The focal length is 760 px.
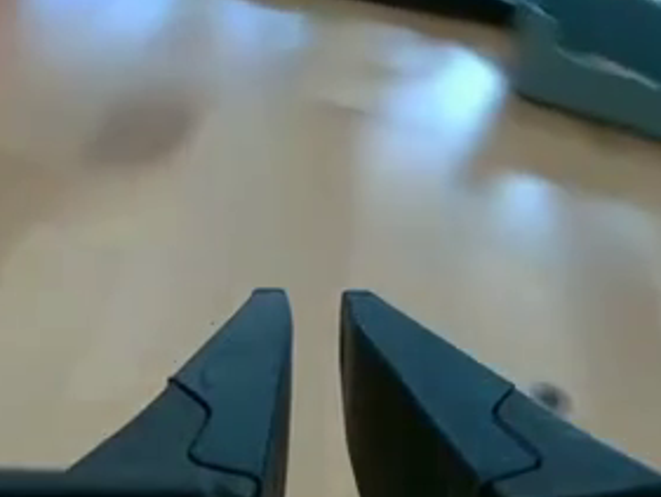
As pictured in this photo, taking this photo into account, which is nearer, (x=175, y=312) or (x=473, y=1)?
(x=175, y=312)

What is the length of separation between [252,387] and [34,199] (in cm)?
29.1

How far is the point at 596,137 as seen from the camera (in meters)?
0.49

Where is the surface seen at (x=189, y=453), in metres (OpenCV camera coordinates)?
(-0.012, 0.017, 0.062)

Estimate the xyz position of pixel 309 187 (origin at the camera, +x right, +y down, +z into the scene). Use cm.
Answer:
(-1.2, -3.1, 38.8)

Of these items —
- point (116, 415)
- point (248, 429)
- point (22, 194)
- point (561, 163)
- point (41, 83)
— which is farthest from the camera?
point (561, 163)

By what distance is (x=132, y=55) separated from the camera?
1.519ft

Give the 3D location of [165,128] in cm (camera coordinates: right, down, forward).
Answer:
(-9.0, -6.5, 40.5)

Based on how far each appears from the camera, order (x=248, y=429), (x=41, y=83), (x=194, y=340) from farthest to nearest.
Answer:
1. (x=41, y=83)
2. (x=194, y=340)
3. (x=248, y=429)

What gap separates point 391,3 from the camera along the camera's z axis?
0.61 metres

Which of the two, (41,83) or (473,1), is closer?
(41,83)

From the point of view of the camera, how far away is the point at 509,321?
1.111 feet

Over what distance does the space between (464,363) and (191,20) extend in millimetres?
485

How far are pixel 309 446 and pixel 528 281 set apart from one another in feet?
0.49

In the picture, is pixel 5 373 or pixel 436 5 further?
pixel 436 5

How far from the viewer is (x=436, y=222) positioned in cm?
38.6

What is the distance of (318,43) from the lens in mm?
533

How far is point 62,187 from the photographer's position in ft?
1.13

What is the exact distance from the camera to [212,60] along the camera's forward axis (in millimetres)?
478

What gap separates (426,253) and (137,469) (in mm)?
312

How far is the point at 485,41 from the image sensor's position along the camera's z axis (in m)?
0.59

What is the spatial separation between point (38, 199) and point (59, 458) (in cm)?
14.0

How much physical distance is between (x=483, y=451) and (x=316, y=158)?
13.83 inches
